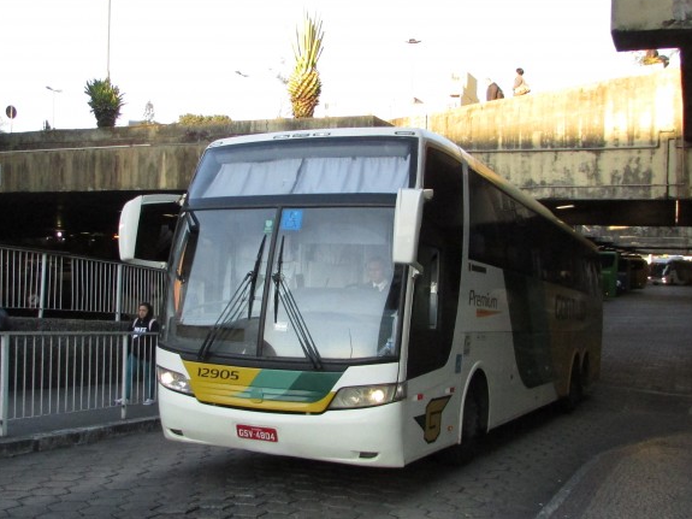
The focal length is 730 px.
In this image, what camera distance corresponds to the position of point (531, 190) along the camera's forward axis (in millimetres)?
15735

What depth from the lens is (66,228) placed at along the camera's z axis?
30.1 meters

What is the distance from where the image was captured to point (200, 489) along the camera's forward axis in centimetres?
653

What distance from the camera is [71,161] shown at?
18.0m

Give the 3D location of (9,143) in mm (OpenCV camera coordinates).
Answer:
(-8712, -2987, 18844)

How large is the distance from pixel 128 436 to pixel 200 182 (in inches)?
156

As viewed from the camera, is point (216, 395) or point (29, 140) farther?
point (29, 140)

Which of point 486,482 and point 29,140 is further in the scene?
point 29,140

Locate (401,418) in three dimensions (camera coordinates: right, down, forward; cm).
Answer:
(45, 128, 587)

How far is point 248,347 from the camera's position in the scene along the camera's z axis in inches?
238

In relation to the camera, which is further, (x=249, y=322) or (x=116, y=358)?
(x=116, y=358)

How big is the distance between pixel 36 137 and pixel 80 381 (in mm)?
11306

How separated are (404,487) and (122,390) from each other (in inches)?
180

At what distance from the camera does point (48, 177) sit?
59.4 ft

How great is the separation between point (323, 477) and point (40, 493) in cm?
256

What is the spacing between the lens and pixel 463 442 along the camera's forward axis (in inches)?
297

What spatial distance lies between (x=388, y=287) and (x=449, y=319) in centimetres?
116

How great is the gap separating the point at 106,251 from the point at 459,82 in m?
16.9

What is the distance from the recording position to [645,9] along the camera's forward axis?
22.0 feet

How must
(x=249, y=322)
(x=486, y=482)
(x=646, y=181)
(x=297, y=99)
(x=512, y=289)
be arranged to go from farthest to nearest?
(x=297, y=99) → (x=646, y=181) → (x=512, y=289) → (x=486, y=482) → (x=249, y=322)

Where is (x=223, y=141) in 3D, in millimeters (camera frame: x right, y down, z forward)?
(-1212, -1164, 7213)

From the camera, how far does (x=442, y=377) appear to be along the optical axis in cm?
675

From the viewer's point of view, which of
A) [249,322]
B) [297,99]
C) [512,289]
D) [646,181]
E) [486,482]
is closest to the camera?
[249,322]
